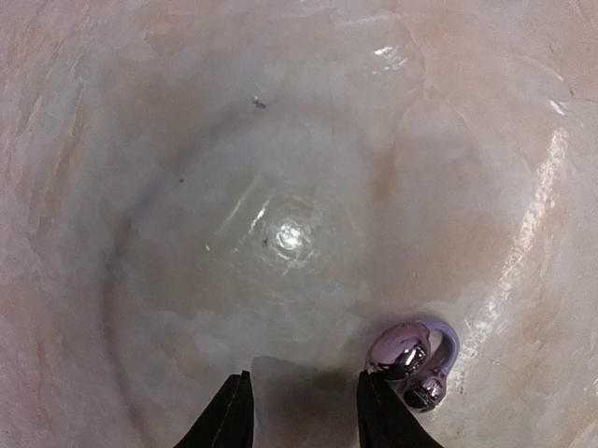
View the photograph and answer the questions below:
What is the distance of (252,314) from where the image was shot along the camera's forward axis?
104 mm

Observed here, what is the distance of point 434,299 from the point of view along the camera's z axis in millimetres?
94

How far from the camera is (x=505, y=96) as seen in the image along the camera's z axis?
0.090 metres

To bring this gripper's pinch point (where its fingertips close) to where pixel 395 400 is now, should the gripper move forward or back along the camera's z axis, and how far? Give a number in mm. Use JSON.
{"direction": "back", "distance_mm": 22}

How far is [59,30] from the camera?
124mm

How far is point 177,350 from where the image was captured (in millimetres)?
109

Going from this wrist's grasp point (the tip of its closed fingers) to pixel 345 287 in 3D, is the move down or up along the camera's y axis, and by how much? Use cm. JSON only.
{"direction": "up", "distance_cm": 3.1}

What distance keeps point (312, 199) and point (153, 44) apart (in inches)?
3.62

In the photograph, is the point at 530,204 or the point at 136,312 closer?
the point at 530,204

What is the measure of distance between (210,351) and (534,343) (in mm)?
113

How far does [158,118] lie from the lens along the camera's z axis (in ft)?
0.362

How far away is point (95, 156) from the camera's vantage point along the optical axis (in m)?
0.116

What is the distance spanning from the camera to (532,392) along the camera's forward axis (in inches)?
3.43

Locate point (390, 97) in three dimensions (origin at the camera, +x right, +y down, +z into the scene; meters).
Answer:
(0.028, -0.040, 0.096)

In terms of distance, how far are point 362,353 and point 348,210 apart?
0.045 meters

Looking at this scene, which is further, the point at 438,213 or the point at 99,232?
the point at 99,232

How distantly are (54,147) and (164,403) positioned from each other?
4.86 inches

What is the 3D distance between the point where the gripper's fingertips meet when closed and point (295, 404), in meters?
0.014

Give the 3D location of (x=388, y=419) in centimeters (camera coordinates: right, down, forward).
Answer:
(2.0, 4.5, 6.5)

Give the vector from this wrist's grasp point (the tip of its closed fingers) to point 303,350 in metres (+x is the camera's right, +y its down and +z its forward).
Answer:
(0.000, -0.010, 0.007)

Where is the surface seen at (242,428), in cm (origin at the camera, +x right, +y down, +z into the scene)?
(-1.7, 6.0, 8.3)

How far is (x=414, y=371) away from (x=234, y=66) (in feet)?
0.383

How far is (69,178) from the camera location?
119 mm

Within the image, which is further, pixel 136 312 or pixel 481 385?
pixel 136 312

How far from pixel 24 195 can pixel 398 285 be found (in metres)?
0.174
